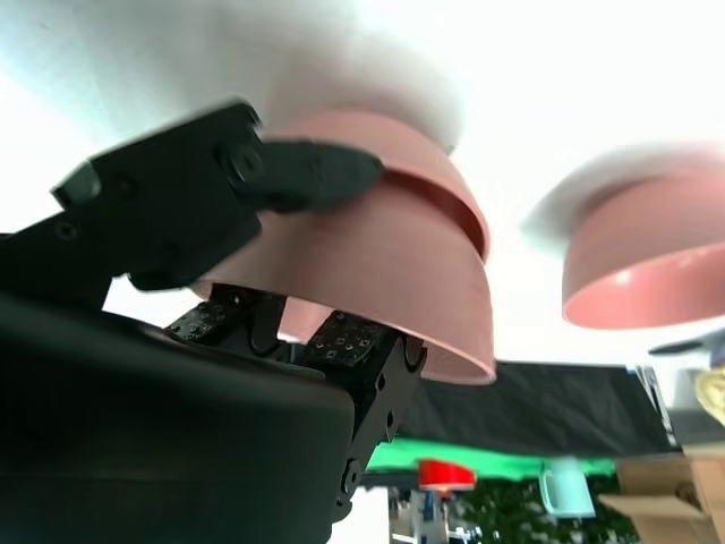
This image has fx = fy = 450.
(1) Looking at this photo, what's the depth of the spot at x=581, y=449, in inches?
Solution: 30.7
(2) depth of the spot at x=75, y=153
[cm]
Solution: 21.2
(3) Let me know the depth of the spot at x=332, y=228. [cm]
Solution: 12.4
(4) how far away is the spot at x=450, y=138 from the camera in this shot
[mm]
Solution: 215
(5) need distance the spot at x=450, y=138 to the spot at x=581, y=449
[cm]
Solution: 75.7
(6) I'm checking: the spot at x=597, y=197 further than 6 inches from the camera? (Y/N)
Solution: Y
